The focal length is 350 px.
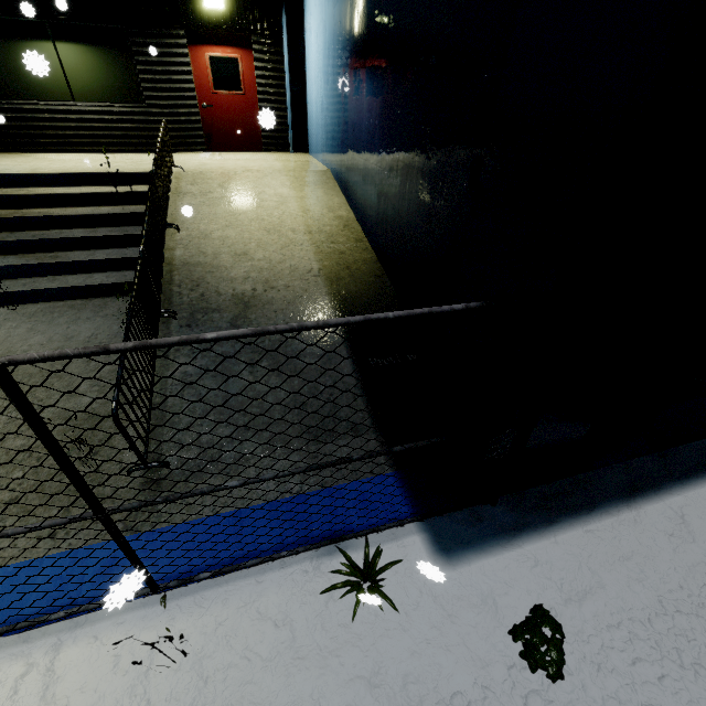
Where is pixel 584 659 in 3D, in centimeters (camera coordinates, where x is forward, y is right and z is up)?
(229, 150, -199)

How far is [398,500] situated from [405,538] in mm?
338

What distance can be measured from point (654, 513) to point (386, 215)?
468cm

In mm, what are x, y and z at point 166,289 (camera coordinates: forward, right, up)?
(4949, -2622, 889)

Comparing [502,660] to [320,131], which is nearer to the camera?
[502,660]

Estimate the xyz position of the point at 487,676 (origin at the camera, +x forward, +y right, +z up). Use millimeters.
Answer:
(2229, 846, -2044)

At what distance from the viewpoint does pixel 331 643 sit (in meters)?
2.34

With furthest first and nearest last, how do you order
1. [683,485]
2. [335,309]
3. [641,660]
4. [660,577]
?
[335,309]
[683,485]
[660,577]
[641,660]

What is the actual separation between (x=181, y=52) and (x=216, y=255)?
642cm

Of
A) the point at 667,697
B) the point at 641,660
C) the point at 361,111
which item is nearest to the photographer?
the point at 667,697

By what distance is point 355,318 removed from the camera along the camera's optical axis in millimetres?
1624

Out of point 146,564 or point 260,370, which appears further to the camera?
point 260,370

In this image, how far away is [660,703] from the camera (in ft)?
6.95

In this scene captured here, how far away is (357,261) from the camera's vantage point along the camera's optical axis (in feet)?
19.2

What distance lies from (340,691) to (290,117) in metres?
11.2

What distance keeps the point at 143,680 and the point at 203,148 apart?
35.5ft

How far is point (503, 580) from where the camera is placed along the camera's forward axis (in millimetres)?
2676

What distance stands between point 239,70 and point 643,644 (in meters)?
12.1

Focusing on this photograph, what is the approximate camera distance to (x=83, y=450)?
3.21 meters

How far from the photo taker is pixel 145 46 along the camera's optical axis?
8.07 meters

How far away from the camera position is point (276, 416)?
150 inches

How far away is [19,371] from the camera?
4.40 metres

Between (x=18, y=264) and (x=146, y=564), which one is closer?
(x=146, y=564)
